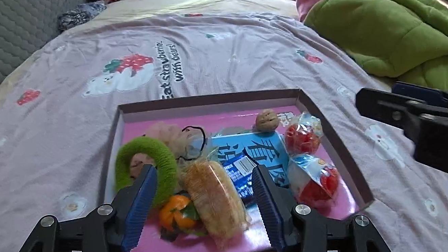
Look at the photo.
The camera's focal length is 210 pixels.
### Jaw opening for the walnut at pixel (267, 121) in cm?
about 3.4 centimetres

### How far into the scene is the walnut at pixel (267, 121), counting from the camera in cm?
about 28.2 centimetres

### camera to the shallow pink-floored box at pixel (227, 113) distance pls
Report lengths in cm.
about 32.4 centimetres

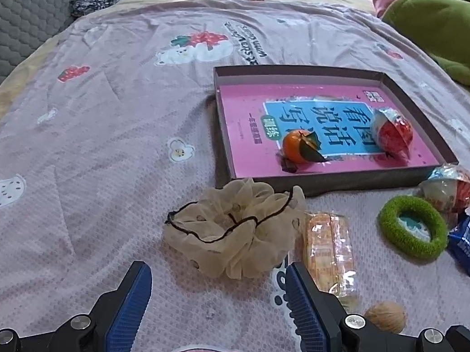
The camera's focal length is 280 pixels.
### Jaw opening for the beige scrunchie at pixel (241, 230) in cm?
about 10.4 centimetres

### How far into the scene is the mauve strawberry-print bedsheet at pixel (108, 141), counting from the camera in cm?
about 31.8 centimetres

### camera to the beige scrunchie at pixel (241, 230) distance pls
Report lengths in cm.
about 19.2 centimetres

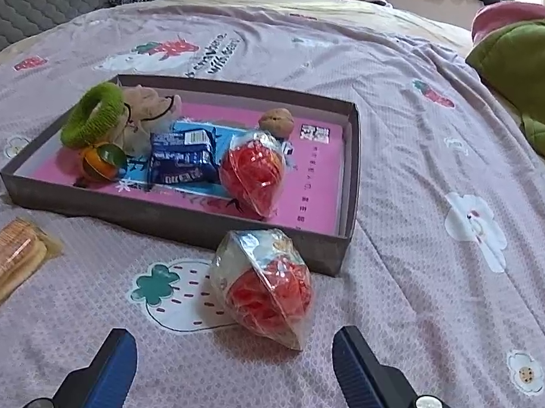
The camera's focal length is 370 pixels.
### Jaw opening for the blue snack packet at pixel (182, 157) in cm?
about 5.4 centimetres

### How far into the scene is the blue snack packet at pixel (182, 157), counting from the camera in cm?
about 29.5 centimetres

